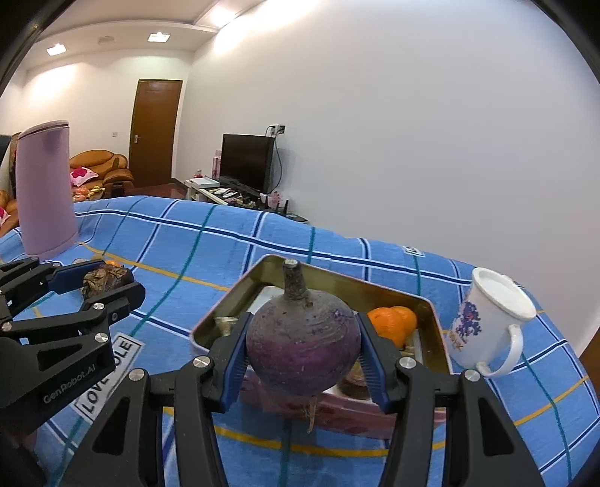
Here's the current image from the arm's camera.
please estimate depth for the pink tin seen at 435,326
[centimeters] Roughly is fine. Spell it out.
twenty centimetres

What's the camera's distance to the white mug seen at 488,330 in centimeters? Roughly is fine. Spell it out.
seventeen centimetres

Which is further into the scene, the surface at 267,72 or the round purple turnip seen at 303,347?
the surface at 267,72

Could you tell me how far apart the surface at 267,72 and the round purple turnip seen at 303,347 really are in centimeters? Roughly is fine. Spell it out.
two hundred thirty centimetres

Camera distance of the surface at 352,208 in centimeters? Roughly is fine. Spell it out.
one hundred thirty-six centimetres

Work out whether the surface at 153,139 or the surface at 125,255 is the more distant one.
the surface at 153,139

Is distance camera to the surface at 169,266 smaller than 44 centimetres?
yes

